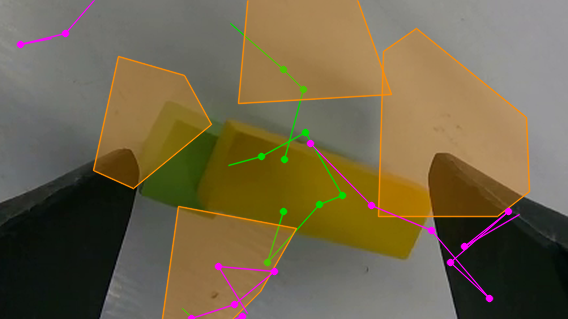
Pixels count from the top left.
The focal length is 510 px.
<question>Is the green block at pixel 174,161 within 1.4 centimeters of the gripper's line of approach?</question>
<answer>no</answer>
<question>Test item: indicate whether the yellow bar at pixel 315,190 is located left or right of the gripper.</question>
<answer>Right, I think.</answer>
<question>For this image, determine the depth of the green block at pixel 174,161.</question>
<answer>Somewhere near 15.0 centimeters.</answer>
